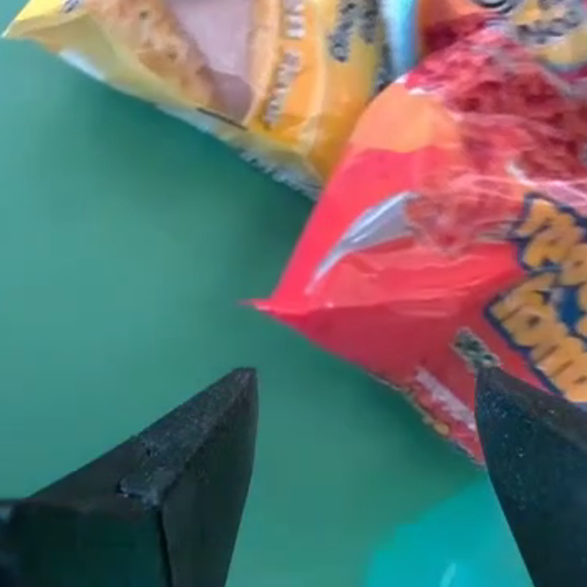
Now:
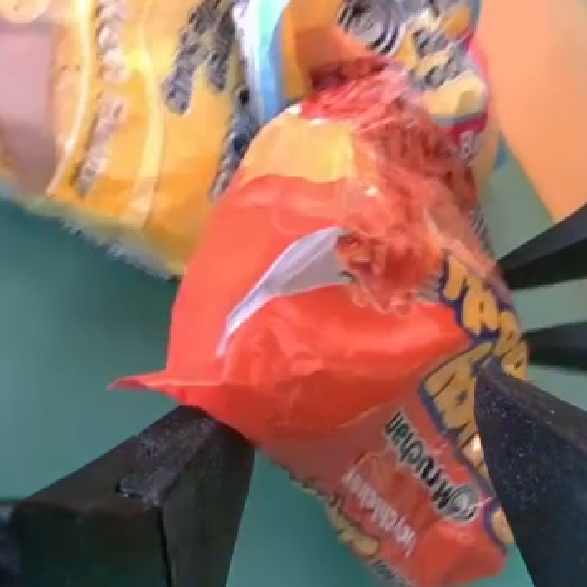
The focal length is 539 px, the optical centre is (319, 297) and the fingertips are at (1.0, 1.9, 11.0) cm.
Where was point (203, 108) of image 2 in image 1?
[356, 59]
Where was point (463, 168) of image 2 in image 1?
[578, 106]
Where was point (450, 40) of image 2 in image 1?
out of view
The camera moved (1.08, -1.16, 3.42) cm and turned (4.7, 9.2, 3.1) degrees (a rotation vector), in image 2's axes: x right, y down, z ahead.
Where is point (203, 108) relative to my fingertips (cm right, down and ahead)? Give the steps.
In image 1: (356, 59)
Lens distortion: small
Corrected for the turn = (356, 59) rotated by (-4.7, -9.2, -3.1) degrees = (258, 110)
Parallax in x = 258 - 203 = 55 px
Pixels from centre = 258 - 319 = -61 px
Depth = (focal length * move right - pixels from centre * move ahead) / parallax = (539 * 1.08 - (-61) * 3.42) / 55 = (582.12 - (-208.62)) / 55 = 790.74 / 55 = 14.4 cm
Right of the camera = (x - centre x) * depth / focal length = (203 - 319) * 14.4 / 539 = -3.1 cm
Down from the camera = (y - centre y) * depth / focal length = (108 - 297) * 14.4 / 539 = -5.0 cm
From the fingertips = (right, down, depth) - fingertips = (-3.1, -5.0, 14.4) - (1.0, 1.9, 11.0) = (-4.1, -6.9, 3.4) cm
If I closed now, would that point be between the fingertips? no
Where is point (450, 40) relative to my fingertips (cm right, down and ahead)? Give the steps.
In image 1: out of view, so can't triangulate
Depth ~ 17.4 cm
Right of the camera = (x - centre x) * depth / focal length = (450 - 319) * 17.4 / 539 = 4.2 cm
Down from the camera = (y - centre y) * depth / focal length = (40 - 297) * 17.4 / 539 = -8.3 cm
From the fingertips = (right, down, depth) - fingertips = (4.2, -8.3, 17.4) - (1.0, 1.9, 11.0) = (3.2, -10.2, 6.4) cm
If I closed now, would that point be between the fingertips? no
